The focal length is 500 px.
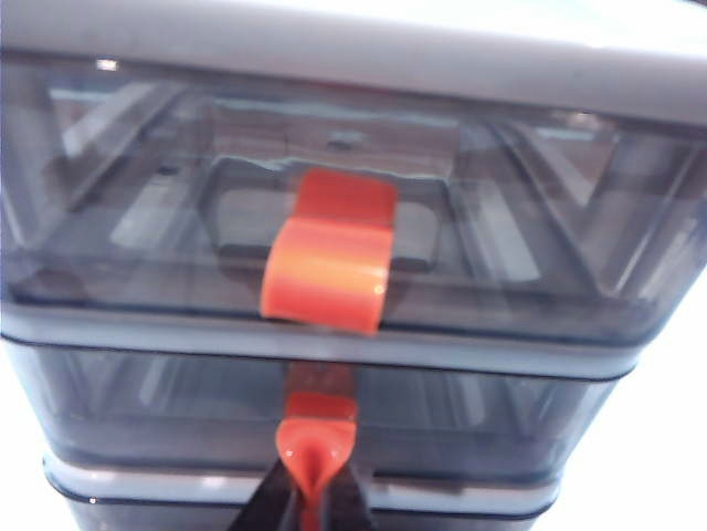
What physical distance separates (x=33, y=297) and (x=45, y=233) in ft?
0.046

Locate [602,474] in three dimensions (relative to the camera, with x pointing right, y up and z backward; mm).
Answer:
(94, -81, -197)

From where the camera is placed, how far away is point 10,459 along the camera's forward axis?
6.88 inches

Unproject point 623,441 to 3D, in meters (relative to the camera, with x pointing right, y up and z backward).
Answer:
(0.109, -0.073, -0.211)

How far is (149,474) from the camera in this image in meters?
0.122

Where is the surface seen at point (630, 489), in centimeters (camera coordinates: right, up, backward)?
(10.2, -8.5, -19.3)

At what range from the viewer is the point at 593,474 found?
197 millimetres

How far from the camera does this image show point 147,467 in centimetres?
12.1

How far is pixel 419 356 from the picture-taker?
9.7cm

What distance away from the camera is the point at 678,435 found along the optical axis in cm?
21.7

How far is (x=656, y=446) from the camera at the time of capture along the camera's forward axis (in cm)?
21.1

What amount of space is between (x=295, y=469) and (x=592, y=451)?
15.8 centimetres

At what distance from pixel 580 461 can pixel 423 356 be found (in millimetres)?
140

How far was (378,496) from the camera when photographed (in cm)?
12.5

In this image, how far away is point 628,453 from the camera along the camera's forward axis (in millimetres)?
207
